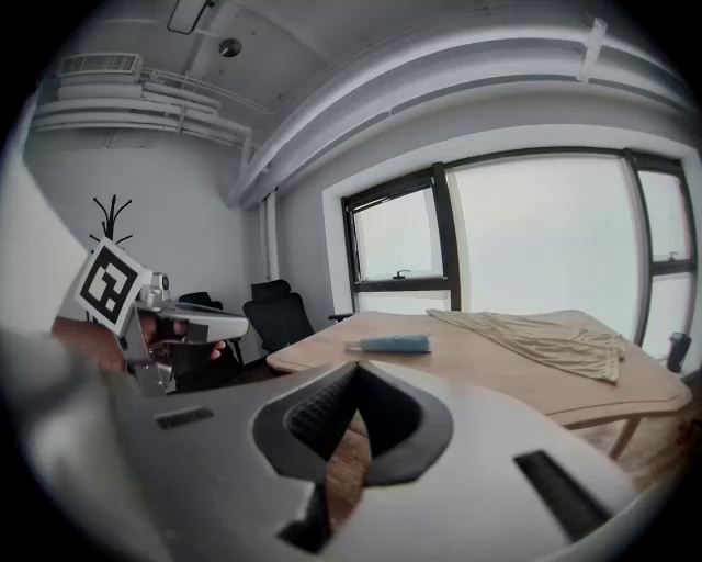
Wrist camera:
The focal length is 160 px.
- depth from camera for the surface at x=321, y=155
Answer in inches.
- 47.1 in
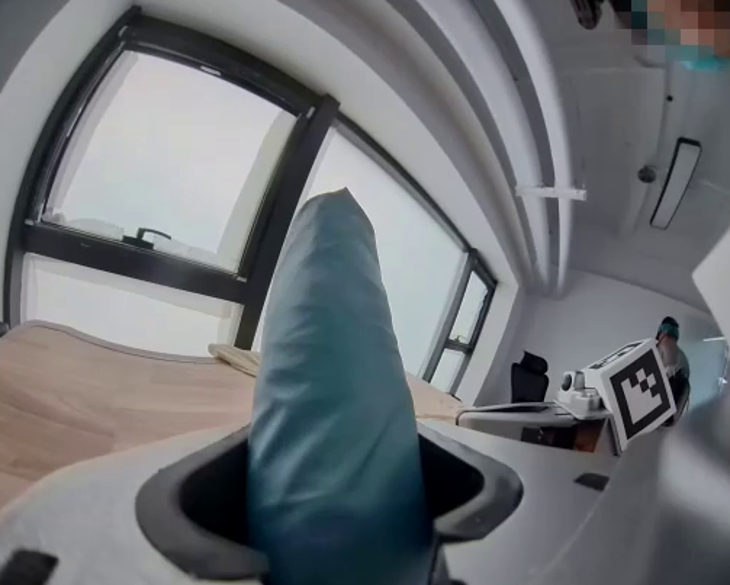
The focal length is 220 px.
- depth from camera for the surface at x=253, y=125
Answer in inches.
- 27.8 in
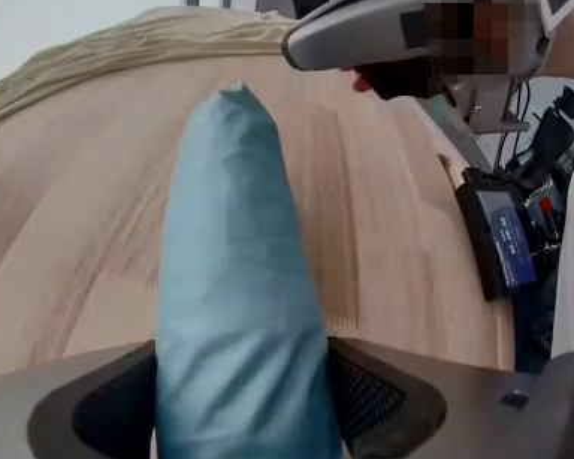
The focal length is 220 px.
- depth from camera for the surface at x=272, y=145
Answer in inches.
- 4.1 in
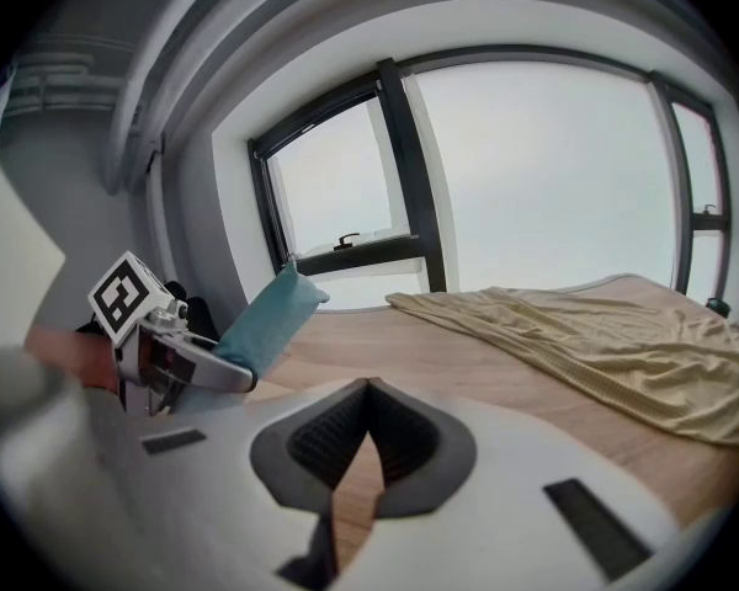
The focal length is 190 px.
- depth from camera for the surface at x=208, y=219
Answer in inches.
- 32.4 in
